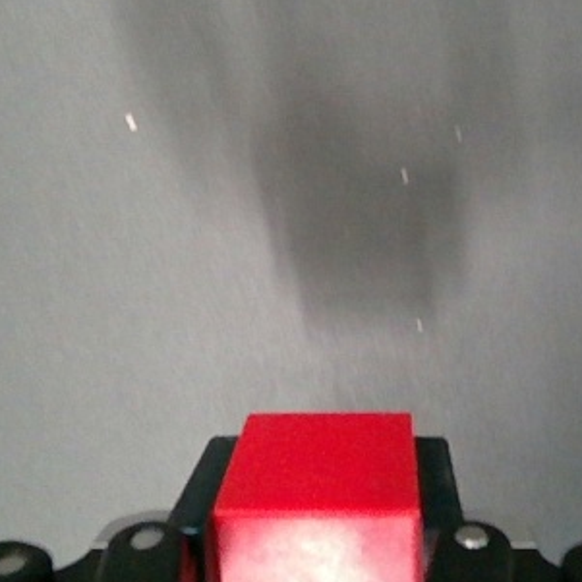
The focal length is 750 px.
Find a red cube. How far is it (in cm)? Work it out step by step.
Position in the image: (320, 528)
Edge pixels: (217, 548), (422, 548)
Size in pixels = 422 − 217 = 205 px
True size ≈ 3.4 cm
Distance = focal length × true size ÷ size in pixels = 750 × 3.4 ÷ 205 = 12.4 cm
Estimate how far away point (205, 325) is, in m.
0.205
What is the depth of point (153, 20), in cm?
17.8
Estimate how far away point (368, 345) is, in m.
0.208
